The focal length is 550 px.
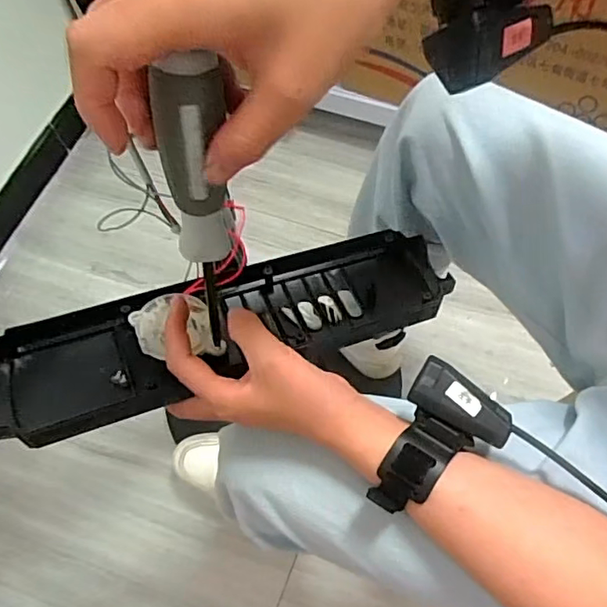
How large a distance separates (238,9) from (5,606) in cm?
103.3

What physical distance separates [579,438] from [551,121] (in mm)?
293

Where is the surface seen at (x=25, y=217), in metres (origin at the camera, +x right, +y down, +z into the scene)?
(-0.588, -0.176, 1.301)

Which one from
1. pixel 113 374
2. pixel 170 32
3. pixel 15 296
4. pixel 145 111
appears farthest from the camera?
pixel 15 296

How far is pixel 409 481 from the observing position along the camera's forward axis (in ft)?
1.065

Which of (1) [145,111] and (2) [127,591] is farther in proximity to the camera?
(2) [127,591]

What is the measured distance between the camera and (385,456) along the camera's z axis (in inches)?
13.24

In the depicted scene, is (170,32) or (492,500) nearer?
(170,32)

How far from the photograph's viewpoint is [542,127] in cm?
49.4

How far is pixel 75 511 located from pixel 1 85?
31.31 inches

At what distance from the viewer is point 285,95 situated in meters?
0.228

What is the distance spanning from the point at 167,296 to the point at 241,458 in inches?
5.06

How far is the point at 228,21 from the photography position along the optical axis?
21.0 cm

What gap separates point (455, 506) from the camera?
0.313m

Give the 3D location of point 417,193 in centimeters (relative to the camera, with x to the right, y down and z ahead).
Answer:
(12.2, -11.5, 59.4)

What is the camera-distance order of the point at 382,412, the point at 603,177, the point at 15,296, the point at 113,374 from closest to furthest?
the point at 382,412 → the point at 113,374 → the point at 603,177 → the point at 15,296

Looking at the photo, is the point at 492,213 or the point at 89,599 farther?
the point at 89,599

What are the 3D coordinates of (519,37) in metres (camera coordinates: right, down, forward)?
(0.107, -0.129, 0.278)

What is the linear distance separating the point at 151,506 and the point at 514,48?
89.8 centimetres

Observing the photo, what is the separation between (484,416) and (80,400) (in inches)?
10.83

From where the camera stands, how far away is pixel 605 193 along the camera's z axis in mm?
457

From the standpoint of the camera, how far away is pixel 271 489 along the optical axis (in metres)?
0.393

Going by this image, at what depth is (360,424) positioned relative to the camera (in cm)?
34.5
